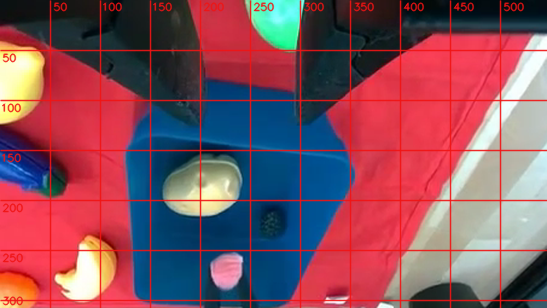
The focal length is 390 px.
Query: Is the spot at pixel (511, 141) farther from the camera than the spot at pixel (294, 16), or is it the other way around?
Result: spot at pixel (511, 141)
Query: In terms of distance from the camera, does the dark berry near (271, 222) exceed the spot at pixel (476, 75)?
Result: Yep.
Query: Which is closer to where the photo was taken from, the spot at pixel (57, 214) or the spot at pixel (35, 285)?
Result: spot at pixel (57, 214)
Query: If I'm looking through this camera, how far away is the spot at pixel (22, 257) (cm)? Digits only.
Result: 37.1
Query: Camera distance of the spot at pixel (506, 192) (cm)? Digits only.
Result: 34.4
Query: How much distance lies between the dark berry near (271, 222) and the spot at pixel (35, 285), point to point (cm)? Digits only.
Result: 25.9
